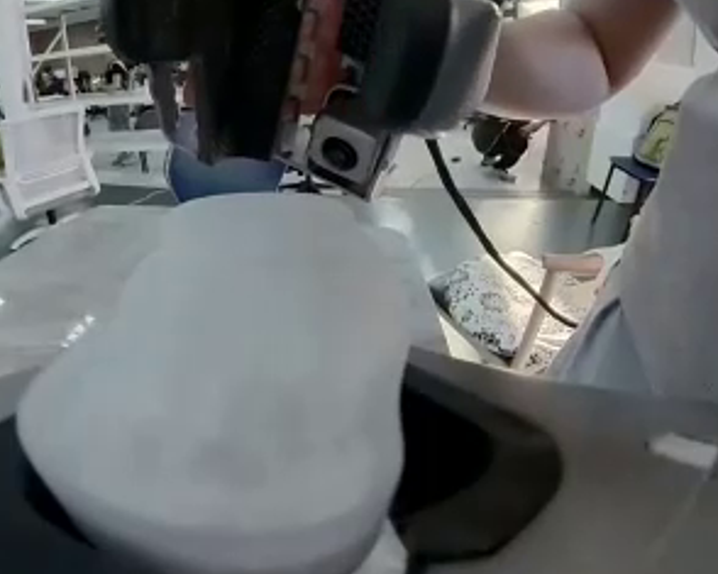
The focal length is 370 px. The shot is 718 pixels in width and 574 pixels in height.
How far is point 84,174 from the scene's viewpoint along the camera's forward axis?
5.153ft

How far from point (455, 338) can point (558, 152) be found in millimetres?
3229

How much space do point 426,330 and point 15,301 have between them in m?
0.540

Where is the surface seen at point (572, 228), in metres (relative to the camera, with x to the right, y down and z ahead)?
(1.430, -0.310, 2.433)

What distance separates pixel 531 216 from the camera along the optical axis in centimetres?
259.6

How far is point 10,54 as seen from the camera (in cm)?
172.8

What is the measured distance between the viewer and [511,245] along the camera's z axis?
2.242 meters

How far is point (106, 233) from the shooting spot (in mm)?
552

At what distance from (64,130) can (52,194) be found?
35.9 cm

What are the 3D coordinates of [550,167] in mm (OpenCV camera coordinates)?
(1911, -1037, 3463)

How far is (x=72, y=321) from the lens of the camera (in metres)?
0.382

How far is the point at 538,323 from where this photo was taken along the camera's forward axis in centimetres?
77.0

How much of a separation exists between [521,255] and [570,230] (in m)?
1.502

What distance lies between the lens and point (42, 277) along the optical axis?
1.413 ft
